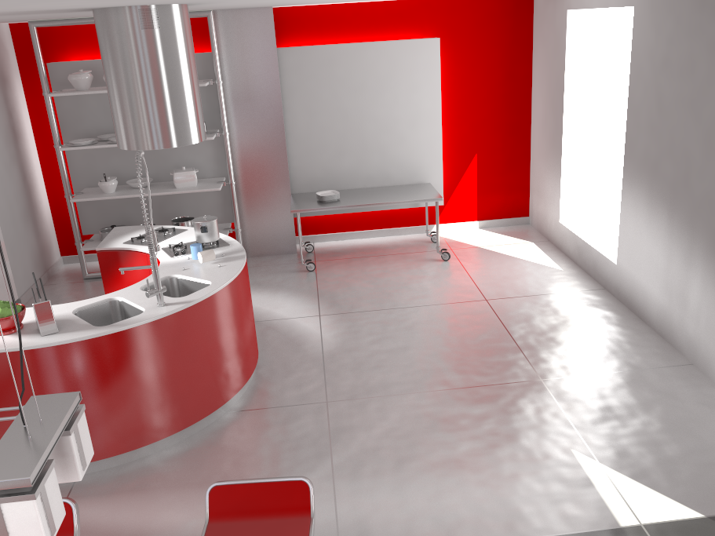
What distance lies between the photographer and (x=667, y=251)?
512 cm

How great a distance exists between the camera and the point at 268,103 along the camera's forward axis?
730 centimetres

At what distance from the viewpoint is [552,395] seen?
4.61 meters

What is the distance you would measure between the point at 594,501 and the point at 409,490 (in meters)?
0.97

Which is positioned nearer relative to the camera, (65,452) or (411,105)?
(65,452)

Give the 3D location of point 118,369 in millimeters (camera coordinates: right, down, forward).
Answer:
(-1367, 579, 3999)

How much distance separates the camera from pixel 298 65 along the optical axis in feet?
23.8

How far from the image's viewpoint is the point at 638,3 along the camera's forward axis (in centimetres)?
524

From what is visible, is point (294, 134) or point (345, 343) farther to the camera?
point (294, 134)

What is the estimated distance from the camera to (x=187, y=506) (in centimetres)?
379

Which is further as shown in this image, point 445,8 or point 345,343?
point 445,8

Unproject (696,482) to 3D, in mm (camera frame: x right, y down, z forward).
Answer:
(1818, 1149, 3684)

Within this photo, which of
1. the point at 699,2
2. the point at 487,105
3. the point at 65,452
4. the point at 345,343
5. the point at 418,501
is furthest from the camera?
the point at 487,105

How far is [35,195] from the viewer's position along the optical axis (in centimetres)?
747

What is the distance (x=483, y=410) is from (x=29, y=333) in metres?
2.78

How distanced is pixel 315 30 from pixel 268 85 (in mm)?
820

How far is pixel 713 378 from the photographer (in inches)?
183

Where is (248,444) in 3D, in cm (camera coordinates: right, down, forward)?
(-68, 110, 432)

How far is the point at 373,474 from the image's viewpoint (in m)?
3.94

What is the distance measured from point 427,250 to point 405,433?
11.8ft

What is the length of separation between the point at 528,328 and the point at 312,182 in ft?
10.3

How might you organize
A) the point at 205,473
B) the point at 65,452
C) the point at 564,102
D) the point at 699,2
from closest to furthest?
the point at 65,452 < the point at 205,473 < the point at 699,2 < the point at 564,102

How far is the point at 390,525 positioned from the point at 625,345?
2.61 m
